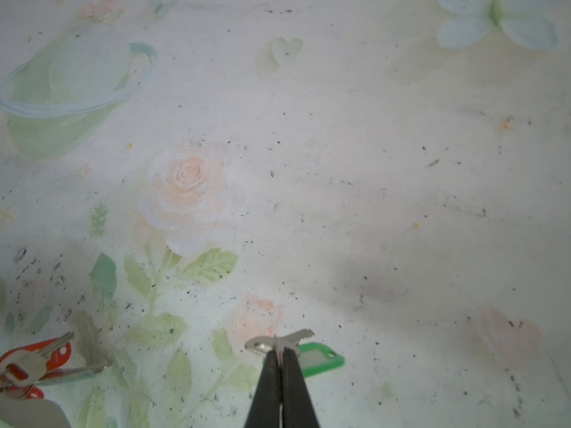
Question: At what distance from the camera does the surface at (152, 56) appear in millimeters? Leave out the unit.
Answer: 301

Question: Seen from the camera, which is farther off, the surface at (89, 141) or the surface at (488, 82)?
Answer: surface at (89, 141)

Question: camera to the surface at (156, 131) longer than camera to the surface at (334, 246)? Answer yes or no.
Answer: Yes

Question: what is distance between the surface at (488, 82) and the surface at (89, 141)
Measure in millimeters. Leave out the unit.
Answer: 410

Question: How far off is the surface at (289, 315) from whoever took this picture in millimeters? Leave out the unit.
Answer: 189

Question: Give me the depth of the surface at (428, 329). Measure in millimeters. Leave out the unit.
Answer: 169

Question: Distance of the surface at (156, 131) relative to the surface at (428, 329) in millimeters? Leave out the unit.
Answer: 310

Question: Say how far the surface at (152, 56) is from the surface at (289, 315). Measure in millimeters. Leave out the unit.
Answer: 327

